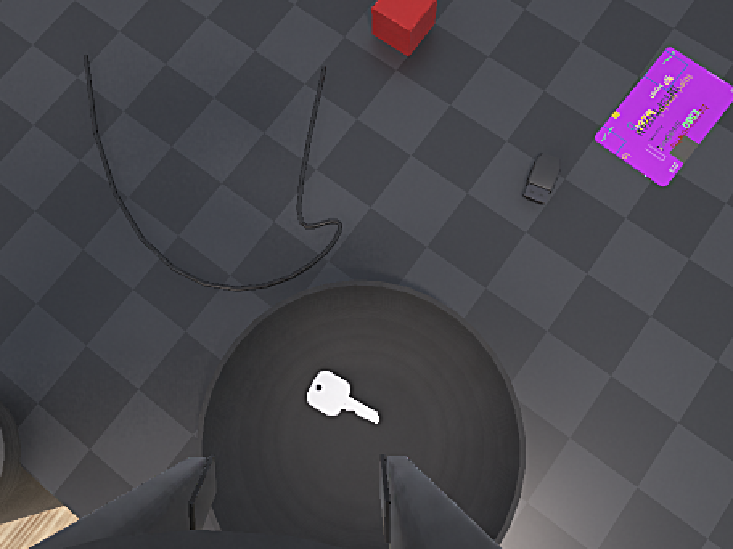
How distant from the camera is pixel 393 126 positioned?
411 mm

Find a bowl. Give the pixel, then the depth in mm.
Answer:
(335, 458), 363 mm

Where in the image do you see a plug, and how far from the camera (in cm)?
(542, 178), 39.2 cm

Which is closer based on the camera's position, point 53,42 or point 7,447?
point 7,447

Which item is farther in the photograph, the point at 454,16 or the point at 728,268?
the point at 454,16

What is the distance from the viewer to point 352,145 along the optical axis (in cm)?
40.9

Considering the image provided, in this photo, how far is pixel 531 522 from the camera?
1.170 feet

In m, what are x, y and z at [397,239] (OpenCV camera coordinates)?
(0.020, -0.022, 0.394)

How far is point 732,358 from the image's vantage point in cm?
37.3

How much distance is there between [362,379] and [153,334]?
0.133 meters

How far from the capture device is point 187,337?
0.384 metres

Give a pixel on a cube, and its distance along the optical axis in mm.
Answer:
(404, 15), 394 mm

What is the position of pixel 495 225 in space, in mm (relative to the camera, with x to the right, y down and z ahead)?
(82, -31, 395)

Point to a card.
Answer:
(666, 116)

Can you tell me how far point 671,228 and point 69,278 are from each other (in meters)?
0.381

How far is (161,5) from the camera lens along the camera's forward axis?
0.436 meters

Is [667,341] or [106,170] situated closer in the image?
[667,341]

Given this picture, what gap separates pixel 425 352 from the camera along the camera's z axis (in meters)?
0.366

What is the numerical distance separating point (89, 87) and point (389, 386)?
28.7 centimetres

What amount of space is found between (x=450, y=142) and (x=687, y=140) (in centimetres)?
15.0

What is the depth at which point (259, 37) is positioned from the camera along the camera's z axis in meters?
0.428

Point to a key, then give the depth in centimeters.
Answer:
(336, 397), 36.7 centimeters
